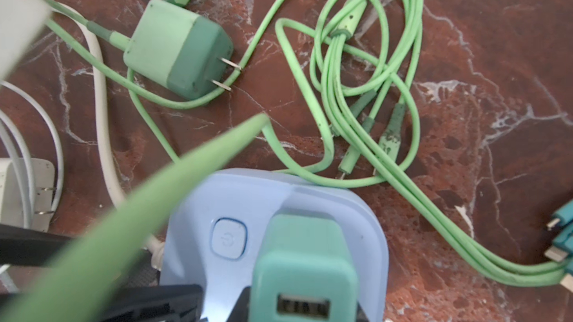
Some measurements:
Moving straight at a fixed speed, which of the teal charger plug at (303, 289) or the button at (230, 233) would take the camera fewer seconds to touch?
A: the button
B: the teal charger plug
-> B
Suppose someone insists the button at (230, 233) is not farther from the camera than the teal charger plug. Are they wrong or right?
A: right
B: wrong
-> B
